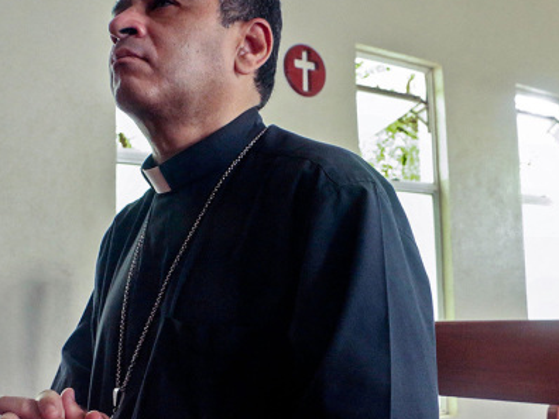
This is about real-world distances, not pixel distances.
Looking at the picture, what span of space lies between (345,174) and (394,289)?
0.19m

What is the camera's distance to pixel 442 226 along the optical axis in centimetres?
544

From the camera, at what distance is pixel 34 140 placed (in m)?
3.52

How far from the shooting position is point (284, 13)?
4.58 m

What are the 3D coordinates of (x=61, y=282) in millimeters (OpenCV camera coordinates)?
(-1010, 340, 3550)

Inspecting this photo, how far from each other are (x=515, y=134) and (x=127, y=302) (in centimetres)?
502

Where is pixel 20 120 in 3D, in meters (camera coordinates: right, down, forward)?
(-1.18, -0.41, 3.49)

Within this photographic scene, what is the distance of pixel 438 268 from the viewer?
17.7ft

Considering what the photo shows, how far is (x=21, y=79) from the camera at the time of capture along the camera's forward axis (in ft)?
11.5

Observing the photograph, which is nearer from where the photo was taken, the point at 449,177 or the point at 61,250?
the point at 61,250

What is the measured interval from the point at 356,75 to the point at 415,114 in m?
0.63

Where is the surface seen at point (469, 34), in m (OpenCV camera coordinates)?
(1.34, -1.24, 5.75)

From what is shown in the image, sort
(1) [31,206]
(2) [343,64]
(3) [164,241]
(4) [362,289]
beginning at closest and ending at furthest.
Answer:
1. (4) [362,289]
2. (3) [164,241]
3. (1) [31,206]
4. (2) [343,64]

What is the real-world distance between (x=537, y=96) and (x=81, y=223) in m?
4.08

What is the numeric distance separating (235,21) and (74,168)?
92.4 inches

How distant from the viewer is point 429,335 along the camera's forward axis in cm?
106

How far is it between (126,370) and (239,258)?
30 cm

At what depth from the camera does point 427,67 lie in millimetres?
5533

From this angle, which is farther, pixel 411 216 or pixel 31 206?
pixel 411 216

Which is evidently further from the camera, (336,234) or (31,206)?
(31,206)

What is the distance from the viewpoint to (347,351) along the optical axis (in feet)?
3.14

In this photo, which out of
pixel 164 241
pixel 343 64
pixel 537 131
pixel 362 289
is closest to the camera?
pixel 362 289

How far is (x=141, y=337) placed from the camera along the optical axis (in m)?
1.26
